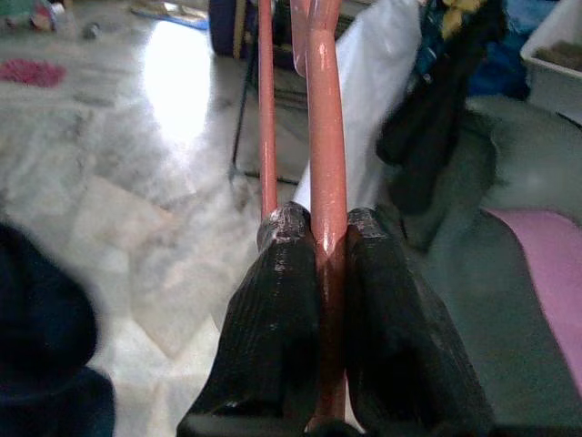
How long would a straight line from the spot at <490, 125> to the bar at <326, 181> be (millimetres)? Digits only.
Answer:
919
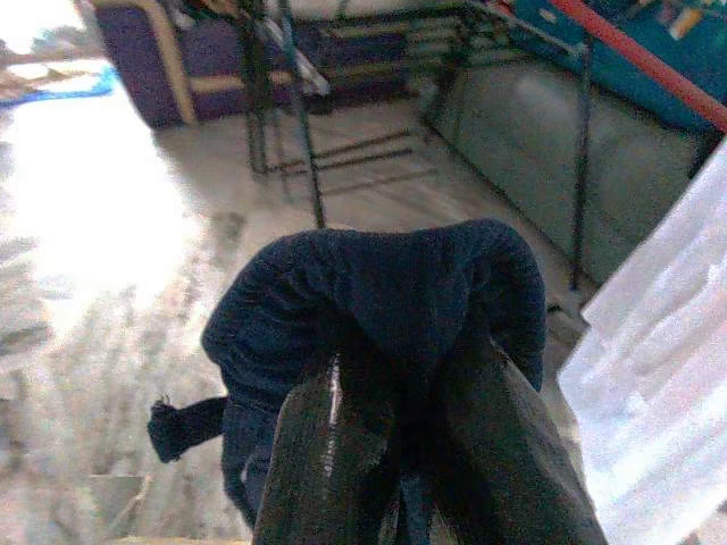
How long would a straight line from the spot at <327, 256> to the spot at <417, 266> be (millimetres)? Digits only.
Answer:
14
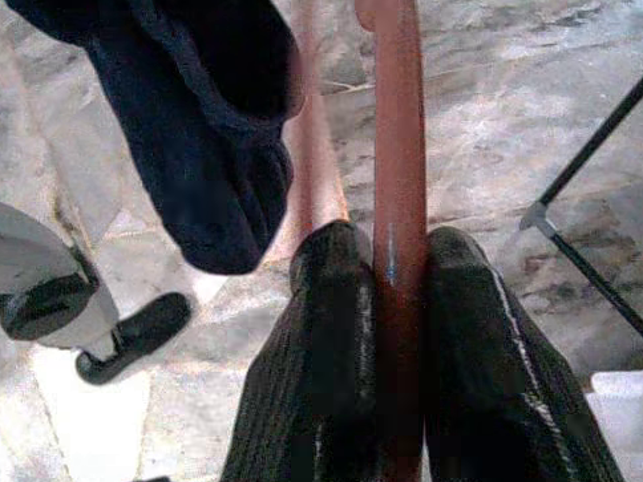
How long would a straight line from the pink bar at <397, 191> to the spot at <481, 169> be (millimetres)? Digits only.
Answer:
810
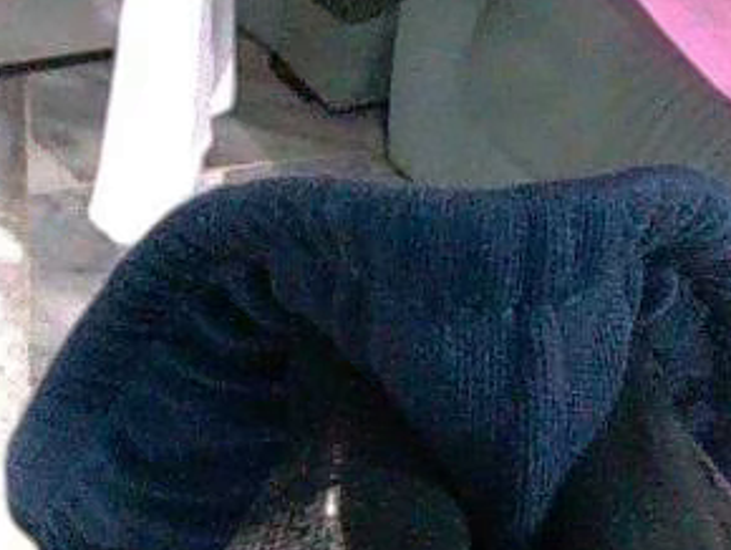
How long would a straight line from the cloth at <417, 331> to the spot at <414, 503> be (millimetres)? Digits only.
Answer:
11
